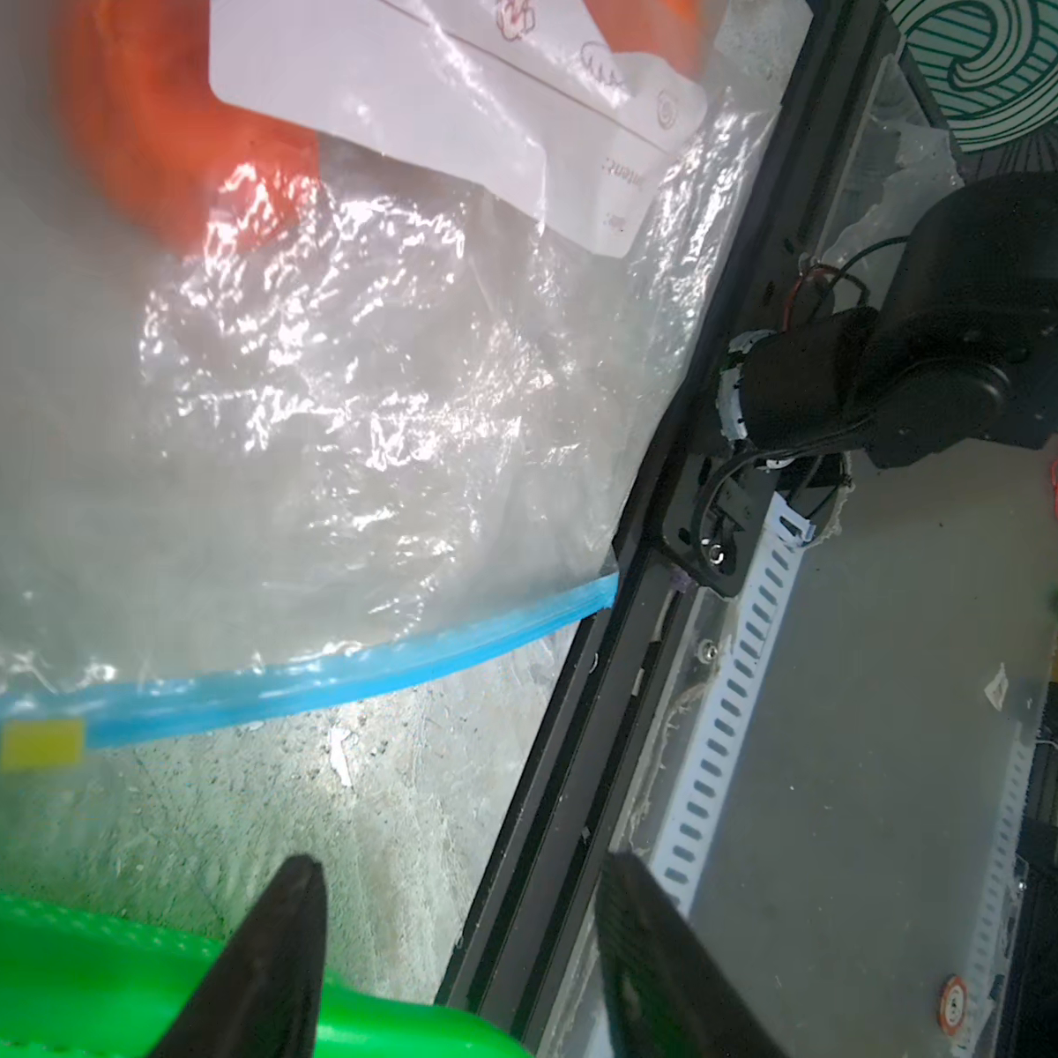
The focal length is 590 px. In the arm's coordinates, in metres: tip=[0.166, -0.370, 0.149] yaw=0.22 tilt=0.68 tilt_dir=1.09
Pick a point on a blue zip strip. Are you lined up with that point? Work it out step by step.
Blue zip strip: at (265, 681)
Spot straight below the gripper: (293, 699)
Gap right in the image ≈ -0.009 m
Gap up in the image ≈ 0.006 m
Image right, in the arm's axes = (cos(yaw), sin(yaw)) = (cos(0.22), sin(0.22)) = (0.976, 0.218)
Image up, in the arm's axes = (-sin(yaw), cos(yaw)) = (-0.218, 0.976)
Move = gap right × image right + gap up × image up = -0.009 × (0.976, 0.218) + 0.006 × (-0.218, 0.976) = (-0.010, 0.004) m
New position = tip + move = (0.166, -0.370) + (-0.010, 0.004) = (0.156, -0.366) m
Distance to move = √((-0.010)² + 0.004²) = 0.011 m
Lined up (within 0.02 m)? 0.011 < 0.02, so yes
